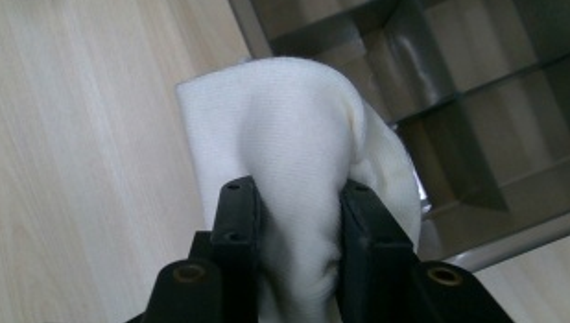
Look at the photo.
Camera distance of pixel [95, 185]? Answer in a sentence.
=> In camera coordinates, pixel [95, 185] has a depth of 24.0 cm.
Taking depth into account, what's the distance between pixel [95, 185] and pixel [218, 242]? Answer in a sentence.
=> Measured point to point, pixel [95, 185] and pixel [218, 242] are 19.8 cm apart.
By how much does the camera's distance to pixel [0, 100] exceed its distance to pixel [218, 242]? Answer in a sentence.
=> From the viewpoint, pixel [0, 100] is farther than pixel [218, 242] by approximately 17.1 cm.
